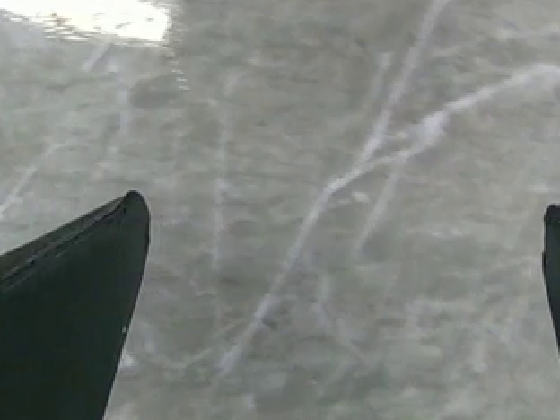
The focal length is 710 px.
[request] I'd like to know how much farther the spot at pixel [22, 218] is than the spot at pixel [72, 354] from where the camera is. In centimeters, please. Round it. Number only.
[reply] 22
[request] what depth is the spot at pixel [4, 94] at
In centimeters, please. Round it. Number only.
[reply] 33
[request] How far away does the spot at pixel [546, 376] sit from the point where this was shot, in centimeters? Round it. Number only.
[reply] 41
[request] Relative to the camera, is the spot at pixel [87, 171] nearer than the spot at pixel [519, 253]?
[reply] yes
